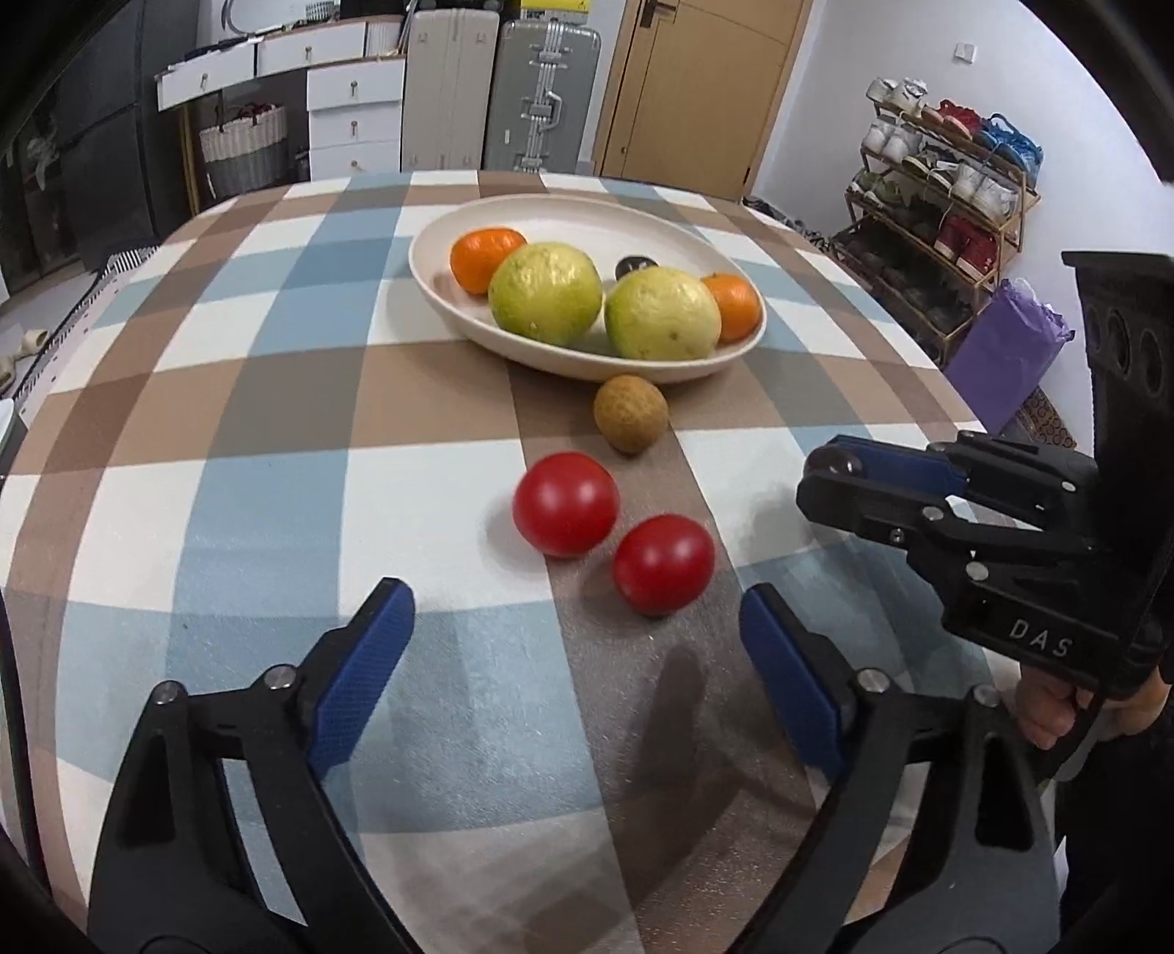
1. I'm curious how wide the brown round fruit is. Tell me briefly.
Close to 2.7 cm.
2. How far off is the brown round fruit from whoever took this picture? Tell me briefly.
Depth: 15.9 cm.
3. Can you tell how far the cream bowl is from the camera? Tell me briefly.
16.5 cm, roughly.
